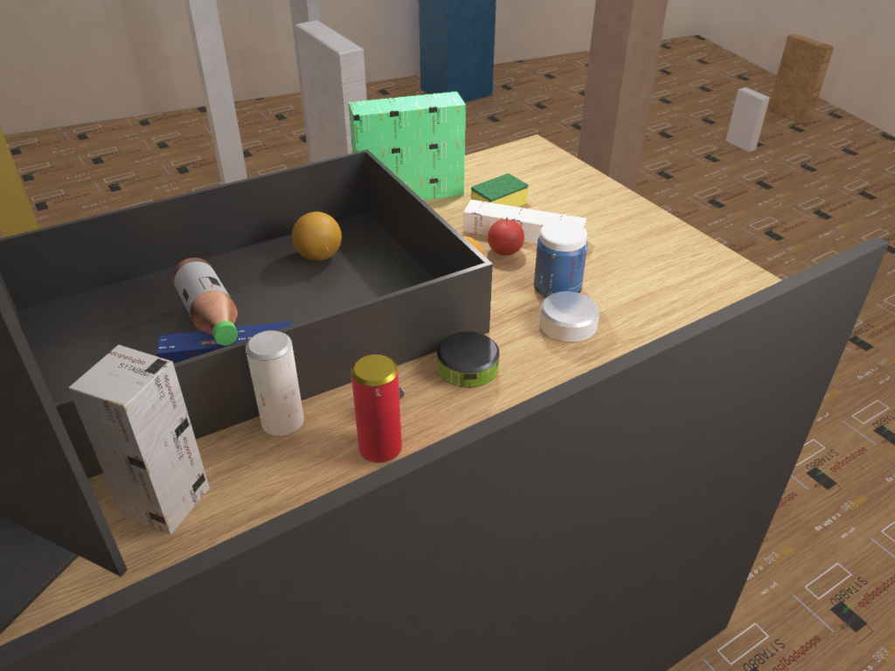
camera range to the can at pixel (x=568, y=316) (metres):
1.111
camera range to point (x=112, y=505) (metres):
0.894
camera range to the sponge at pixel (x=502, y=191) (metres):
1.385
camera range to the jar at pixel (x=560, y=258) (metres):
1.144
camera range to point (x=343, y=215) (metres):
1.374
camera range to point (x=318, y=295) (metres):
1.203
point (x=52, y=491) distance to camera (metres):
0.641
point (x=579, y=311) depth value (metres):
1.121
